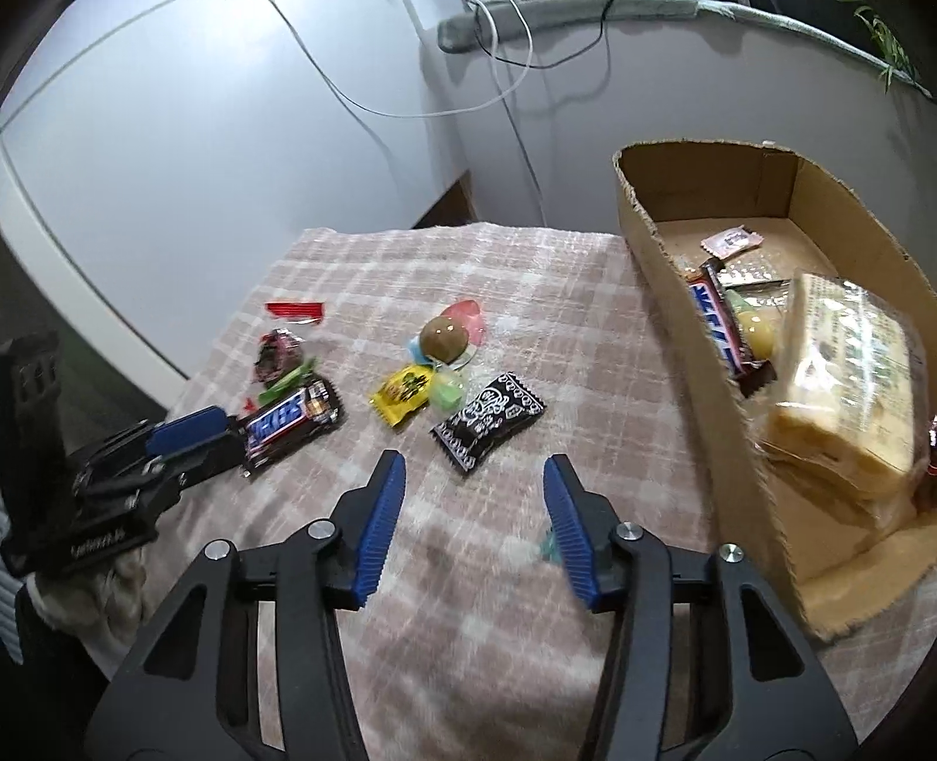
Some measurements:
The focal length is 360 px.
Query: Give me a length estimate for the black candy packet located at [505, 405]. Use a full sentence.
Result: Lengthwise, the black candy packet located at [505, 405] comes in at around 4.9cm.
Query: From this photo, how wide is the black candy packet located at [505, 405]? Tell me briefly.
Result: The black candy packet located at [505, 405] is roughly 2.4cm across.
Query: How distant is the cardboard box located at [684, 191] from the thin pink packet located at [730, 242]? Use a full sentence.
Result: The actual distance between the thin pink packet located at [730, 242] and the cardboard box located at [684, 191] is close to 4.9cm.
